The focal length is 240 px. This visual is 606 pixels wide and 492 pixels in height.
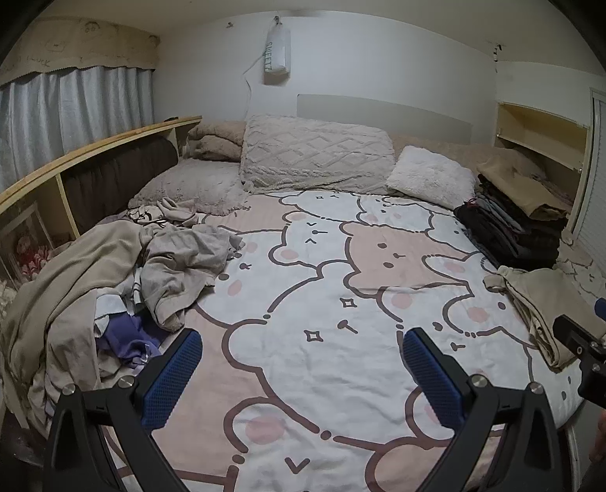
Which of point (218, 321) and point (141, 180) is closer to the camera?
point (218, 321)

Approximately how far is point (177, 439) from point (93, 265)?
298mm

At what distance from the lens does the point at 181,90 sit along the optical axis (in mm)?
1052

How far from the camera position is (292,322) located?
1.270ft

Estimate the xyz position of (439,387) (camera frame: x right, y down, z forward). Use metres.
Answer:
(0.052, 0.052, 0.068)

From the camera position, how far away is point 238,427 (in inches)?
8.66

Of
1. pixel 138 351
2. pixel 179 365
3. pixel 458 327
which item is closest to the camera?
pixel 179 365

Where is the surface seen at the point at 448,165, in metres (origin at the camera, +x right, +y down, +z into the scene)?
(0.609, -0.347, 0.837)

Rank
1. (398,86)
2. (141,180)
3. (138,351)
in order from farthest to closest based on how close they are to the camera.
(398,86) > (141,180) > (138,351)

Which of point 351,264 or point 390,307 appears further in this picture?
point 351,264

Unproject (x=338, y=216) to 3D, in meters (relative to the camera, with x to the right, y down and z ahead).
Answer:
(0.111, -0.094, 0.745)

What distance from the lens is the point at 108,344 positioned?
9.31 inches

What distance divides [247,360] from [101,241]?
33.3cm

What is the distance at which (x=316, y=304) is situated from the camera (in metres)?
0.425

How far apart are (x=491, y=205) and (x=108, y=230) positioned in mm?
946

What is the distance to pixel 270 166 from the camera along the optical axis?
3.022 feet

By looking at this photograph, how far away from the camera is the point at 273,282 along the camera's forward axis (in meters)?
0.481

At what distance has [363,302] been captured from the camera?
42.4 centimetres

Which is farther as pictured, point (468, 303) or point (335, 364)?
point (468, 303)

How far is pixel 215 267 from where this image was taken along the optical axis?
483mm

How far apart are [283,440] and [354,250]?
455mm

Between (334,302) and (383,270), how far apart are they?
15.1 cm

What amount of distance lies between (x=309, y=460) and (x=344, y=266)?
1.297ft
